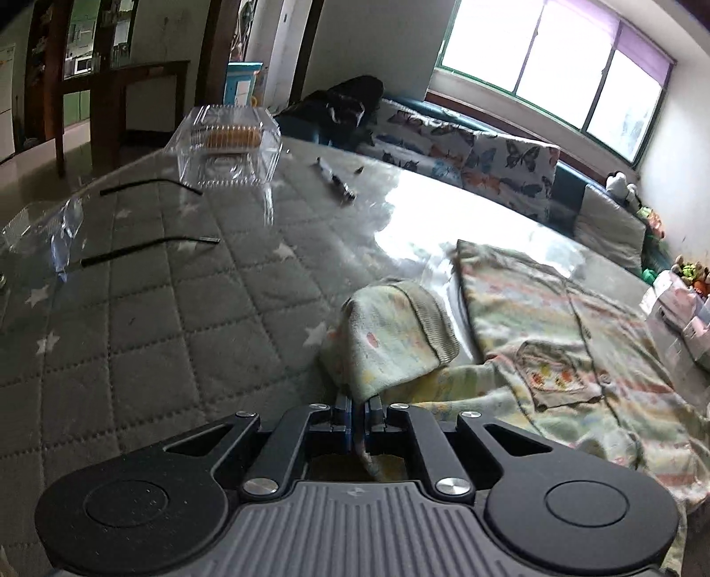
### I need to know which is nearer the camera, the spot at pixel column 569, row 137 or the quilted grey table located at column 146, row 311.
quilted grey table located at column 146, row 311

### the spot at pixel column 601, row 116 further than 400 cm from cam
No

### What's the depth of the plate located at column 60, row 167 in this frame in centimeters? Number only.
Not visible

### Camera-to-spot at pixel column 291, row 34 range in centimeters? Number only.
291.3

